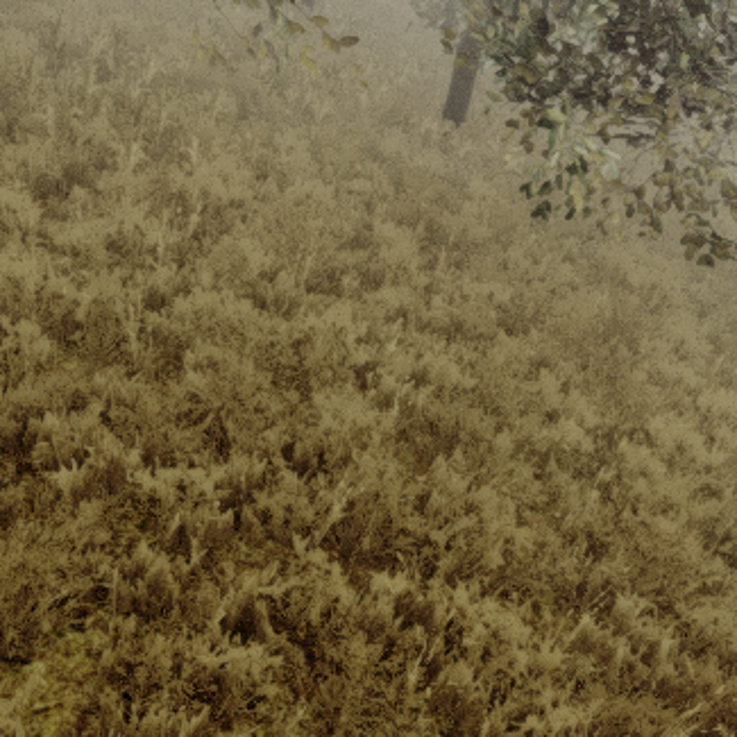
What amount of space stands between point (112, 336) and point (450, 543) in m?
2.83

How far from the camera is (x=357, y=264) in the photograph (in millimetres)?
7449

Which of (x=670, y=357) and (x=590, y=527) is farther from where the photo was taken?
(x=670, y=357)

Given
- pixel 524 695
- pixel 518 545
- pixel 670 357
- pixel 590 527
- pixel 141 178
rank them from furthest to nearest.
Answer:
pixel 670 357 > pixel 141 178 > pixel 590 527 > pixel 518 545 > pixel 524 695

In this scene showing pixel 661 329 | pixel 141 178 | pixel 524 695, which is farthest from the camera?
pixel 661 329

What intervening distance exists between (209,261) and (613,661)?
14.2ft

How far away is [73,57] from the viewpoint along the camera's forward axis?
10110 mm

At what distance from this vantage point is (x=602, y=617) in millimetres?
4487

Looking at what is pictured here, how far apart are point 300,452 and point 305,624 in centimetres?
132

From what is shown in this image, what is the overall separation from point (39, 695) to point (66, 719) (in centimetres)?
17

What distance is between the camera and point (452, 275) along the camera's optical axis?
25.9 feet

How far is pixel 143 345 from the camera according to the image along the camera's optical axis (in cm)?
536

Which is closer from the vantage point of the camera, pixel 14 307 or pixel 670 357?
pixel 14 307

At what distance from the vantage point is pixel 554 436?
18.2 ft

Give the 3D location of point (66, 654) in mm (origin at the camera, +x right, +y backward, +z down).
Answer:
(-1386, -3384, 1335)

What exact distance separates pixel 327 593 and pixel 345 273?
14.2 feet

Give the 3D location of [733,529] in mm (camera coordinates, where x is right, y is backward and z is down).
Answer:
(2787, -5287, 1234)

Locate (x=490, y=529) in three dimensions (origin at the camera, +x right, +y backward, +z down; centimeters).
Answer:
(71, -407, 93)

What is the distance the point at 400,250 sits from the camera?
6.98 meters

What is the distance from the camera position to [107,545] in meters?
3.96

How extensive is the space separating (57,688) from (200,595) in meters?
0.71

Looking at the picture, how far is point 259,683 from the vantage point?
318 centimetres

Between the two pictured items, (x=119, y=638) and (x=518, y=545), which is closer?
(x=119, y=638)
